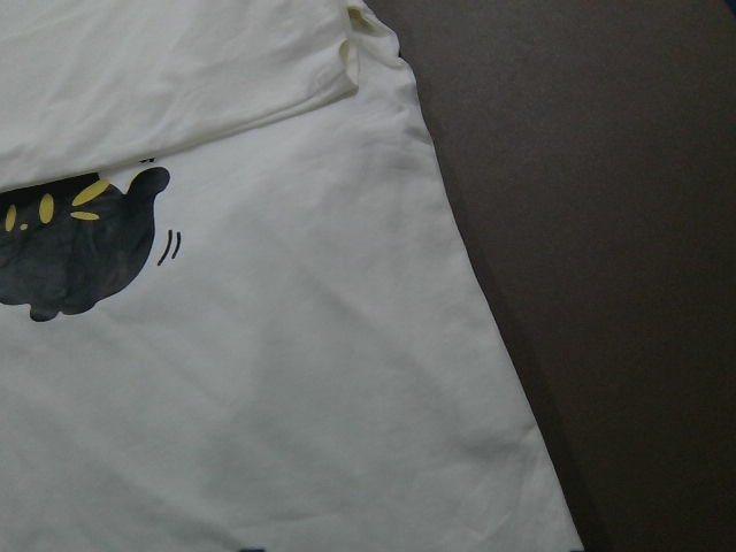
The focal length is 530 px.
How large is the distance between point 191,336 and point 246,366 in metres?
0.038

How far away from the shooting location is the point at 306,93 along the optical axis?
0.301 m

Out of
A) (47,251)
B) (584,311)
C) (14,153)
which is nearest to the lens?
(584,311)

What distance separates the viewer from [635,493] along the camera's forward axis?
21.1 cm

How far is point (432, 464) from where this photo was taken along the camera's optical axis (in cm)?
23.4

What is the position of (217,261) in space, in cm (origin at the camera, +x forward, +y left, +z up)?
(28.9, 8.2, 0.7)

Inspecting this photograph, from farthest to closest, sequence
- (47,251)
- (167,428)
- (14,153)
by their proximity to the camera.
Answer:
(14,153) > (47,251) > (167,428)

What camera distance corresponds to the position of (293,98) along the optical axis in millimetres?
303

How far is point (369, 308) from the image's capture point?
0.847 feet

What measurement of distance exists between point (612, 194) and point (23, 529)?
34.8 centimetres

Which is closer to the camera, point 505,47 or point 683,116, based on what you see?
point 683,116

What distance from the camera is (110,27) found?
361 mm

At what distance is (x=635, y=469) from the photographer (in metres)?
0.212

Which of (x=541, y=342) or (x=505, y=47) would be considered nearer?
(x=541, y=342)

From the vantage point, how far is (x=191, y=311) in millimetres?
287

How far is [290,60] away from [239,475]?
229 mm

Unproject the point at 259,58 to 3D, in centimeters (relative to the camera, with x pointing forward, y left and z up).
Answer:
(31.7, 6.6, 12.9)

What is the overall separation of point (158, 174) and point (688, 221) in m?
0.280

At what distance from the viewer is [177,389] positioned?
0.279 metres

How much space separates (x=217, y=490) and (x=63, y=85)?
0.288 m

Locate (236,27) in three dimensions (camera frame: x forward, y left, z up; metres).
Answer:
(0.327, 0.082, 0.152)

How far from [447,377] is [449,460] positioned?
0.035 m

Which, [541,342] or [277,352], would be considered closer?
[541,342]
